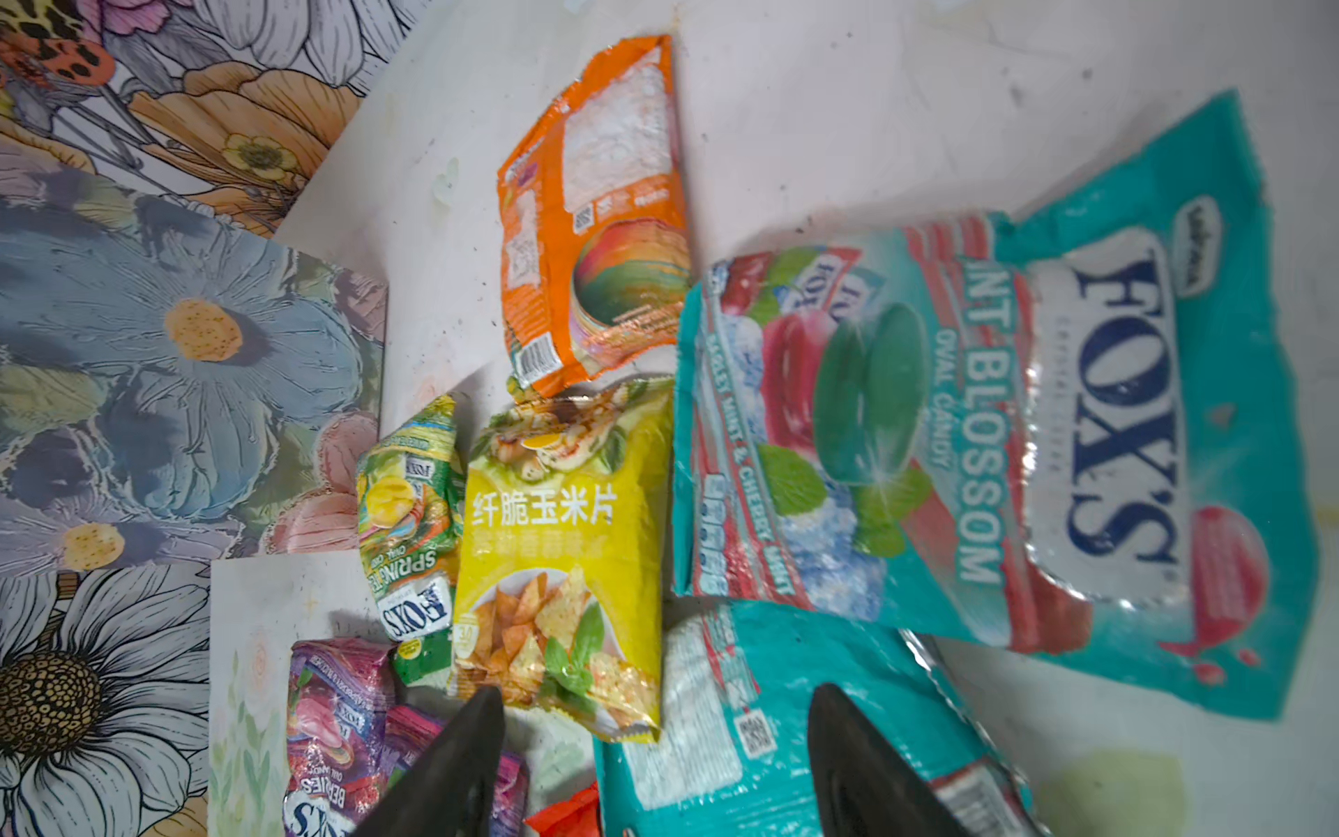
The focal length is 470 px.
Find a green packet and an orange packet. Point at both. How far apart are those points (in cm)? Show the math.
Green packet: pixel (411, 478), depth ≈ 29.2 cm
Orange packet: pixel (597, 271), depth ≈ 21.8 cm
Offset across the image ≈ 15.7 cm
Depth offset = 29.2 - 21.8 = 7.4 cm
Distance = √(offset across the image² + depth offset²) = √(15.7² + 7.4²) = 17.4 cm
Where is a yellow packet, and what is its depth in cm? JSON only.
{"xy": [569, 460], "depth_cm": 21.9}
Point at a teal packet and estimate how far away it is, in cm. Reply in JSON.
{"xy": [722, 777], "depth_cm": 16.5}
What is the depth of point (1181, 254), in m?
0.123
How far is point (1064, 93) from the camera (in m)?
0.151
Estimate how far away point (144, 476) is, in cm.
25.3
